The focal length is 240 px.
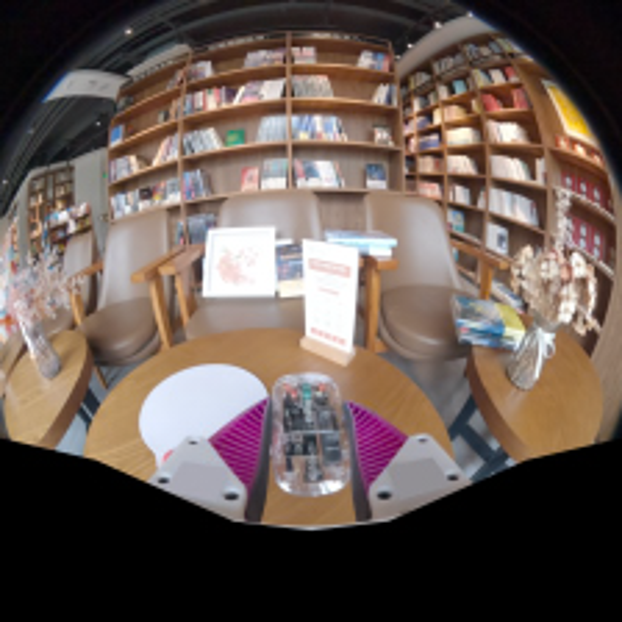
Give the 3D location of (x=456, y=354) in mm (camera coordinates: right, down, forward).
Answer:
(466, 141, 670)

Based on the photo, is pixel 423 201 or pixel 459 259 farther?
pixel 459 259

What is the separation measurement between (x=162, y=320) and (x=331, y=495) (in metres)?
0.84

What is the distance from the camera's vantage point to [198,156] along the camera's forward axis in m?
1.51

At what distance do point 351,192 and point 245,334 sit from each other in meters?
1.85

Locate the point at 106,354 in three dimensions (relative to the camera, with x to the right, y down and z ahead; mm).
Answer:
(-732, 157, 620)

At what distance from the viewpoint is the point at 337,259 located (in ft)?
1.27

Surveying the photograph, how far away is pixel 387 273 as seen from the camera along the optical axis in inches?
40.75

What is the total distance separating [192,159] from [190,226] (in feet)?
1.96

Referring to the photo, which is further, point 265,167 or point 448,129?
point 448,129

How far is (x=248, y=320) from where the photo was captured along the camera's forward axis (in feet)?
2.56

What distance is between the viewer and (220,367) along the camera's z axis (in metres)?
0.44

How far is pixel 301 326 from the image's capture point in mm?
750

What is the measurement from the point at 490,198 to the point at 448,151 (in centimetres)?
100.9

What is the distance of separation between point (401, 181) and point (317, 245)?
5.670 ft

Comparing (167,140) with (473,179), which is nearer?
(167,140)

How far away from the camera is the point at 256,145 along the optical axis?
1.49 metres

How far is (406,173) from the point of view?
3364mm

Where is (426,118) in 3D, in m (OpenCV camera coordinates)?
(1.638, -2.737, 2.297)

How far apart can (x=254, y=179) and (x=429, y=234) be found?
5.008 ft

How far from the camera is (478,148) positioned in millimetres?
1597

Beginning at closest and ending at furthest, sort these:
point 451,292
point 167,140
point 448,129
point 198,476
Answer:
1. point 198,476
2. point 451,292
3. point 167,140
4. point 448,129

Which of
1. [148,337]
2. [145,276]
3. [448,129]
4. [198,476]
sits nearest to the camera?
[198,476]
